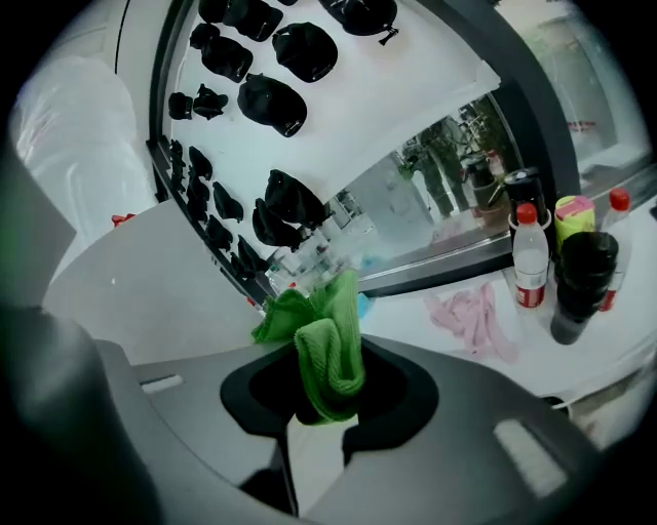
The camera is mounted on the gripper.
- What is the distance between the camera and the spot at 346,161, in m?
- 0.390 m
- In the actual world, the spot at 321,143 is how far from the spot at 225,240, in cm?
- 98.7 cm
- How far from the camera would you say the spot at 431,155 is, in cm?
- 33.1 cm
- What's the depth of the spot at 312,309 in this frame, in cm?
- 10.8 cm
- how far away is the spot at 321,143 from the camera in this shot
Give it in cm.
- 38.0 cm
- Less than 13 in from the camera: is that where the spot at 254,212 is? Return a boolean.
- false
